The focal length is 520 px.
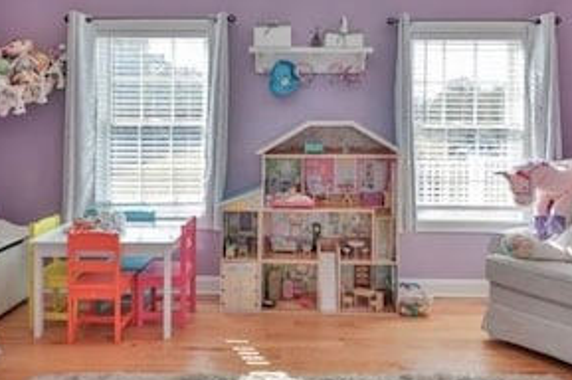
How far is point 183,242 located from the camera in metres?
3.47

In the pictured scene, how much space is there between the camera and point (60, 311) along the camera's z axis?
3442 mm

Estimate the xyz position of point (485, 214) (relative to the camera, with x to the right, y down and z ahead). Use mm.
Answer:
(1465, 161, 3869)

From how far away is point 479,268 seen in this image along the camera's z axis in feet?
12.8

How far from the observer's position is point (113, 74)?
3789 millimetres

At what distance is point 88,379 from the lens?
2.67 metres

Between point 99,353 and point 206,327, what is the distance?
2.11 feet

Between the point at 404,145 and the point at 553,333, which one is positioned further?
the point at 404,145

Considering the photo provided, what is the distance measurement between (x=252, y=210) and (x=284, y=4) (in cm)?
149

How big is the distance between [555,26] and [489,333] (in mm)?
2132

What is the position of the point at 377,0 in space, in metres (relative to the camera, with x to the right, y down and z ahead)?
(0.66, -1.38, 3.65)

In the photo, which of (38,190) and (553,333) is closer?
(553,333)

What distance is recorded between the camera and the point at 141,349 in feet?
9.93

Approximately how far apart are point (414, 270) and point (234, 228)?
4.45 ft

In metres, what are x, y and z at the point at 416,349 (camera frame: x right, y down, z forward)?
(0.73, 0.87, 3.05)

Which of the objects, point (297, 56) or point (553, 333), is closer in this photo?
point (553, 333)

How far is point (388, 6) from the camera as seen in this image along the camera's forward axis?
3658 millimetres

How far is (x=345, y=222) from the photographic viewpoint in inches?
150

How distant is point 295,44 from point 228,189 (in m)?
1.16

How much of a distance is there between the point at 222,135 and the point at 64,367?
5.58 feet

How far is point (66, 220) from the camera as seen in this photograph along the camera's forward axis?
12.3ft
